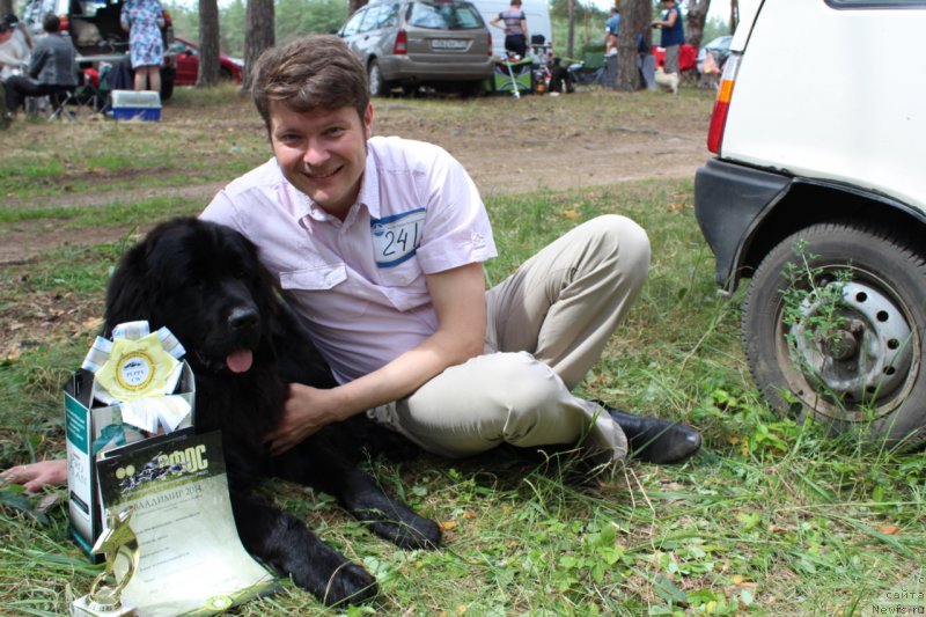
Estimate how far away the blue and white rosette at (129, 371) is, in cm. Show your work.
Opposite edges: (143, 320), (143, 432)
Physical span ≈ 27.5 cm
Span in pixels = 432 − 320 = 112 px
Focal length ≈ 840 px
Distance from the camera = focal length × physical span ÷ span in pixels = 840 × 27.5 ÷ 112 = 206.2 cm
